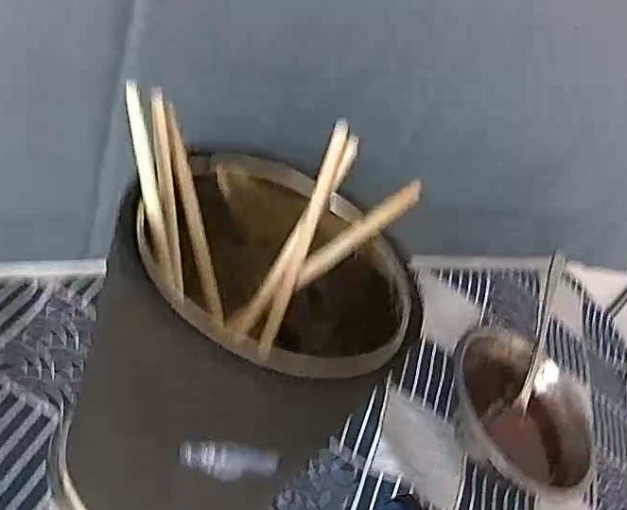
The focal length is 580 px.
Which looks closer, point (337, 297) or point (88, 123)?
point (337, 297)

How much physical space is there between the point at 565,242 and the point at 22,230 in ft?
1.825

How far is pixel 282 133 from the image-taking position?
339mm

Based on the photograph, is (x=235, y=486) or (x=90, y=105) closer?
(x=235, y=486)

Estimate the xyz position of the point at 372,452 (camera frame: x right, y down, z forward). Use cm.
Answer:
(4.2, 12.4, 35.8)

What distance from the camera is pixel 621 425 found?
20.99 inches

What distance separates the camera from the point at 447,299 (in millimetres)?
516

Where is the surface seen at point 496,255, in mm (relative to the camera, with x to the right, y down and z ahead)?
(188, -5, 574)

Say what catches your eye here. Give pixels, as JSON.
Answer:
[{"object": "metal spoon", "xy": [542, 336]}]

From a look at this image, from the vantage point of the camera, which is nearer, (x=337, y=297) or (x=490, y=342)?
(x=337, y=297)

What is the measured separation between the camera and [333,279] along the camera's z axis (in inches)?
9.23

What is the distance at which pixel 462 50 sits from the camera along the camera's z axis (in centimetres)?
35.0

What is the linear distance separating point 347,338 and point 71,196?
177 millimetres

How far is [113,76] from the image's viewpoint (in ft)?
0.859

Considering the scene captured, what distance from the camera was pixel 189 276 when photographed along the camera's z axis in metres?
0.205

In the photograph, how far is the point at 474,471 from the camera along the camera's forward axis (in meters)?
0.389

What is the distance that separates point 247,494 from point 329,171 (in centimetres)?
12.5

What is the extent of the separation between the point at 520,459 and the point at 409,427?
10.5 cm
